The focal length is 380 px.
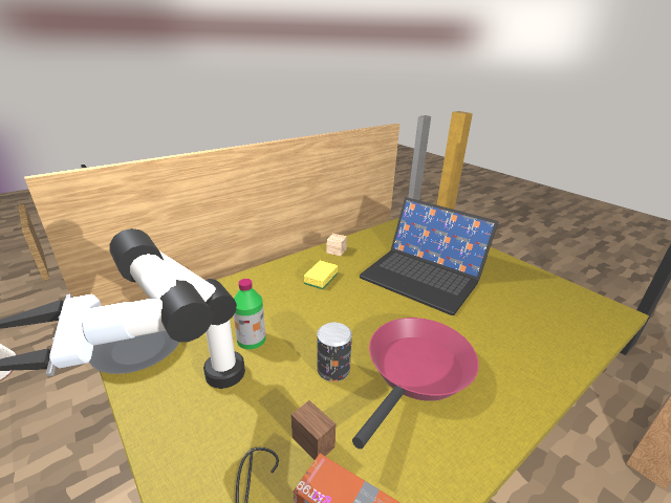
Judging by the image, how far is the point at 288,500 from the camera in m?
0.61

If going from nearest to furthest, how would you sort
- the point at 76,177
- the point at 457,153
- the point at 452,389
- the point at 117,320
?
the point at 117,320
the point at 452,389
the point at 76,177
the point at 457,153

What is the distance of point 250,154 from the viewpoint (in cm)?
122.0

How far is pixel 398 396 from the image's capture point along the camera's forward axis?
2.448ft

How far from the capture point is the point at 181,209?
1152 millimetres

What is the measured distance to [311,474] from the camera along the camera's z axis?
57.5 centimetres

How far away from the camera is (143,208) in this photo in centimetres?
108.1

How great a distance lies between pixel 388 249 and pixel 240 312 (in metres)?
0.66

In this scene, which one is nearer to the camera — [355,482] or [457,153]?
[355,482]

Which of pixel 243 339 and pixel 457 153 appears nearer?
pixel 243 339

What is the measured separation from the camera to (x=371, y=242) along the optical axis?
1.40m

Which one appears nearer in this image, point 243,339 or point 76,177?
point 243,339

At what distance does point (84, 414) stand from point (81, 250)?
109.4 centimetres

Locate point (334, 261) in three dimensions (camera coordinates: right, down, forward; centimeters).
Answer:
(-0.2, 3.3, 127.8)

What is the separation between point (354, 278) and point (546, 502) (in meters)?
1.15

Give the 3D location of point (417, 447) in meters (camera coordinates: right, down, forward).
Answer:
(0.151, 0.361, 0.700)

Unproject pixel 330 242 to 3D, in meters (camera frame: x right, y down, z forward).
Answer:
(-0.016, -0.030, 1.299)

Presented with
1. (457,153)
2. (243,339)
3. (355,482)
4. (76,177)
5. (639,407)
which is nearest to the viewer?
(355,482)

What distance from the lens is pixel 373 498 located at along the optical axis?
547 millimetres

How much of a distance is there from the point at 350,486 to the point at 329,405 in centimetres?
22.2

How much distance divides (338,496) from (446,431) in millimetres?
278

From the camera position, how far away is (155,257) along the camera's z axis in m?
0.59

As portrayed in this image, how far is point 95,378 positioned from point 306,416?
1693mm
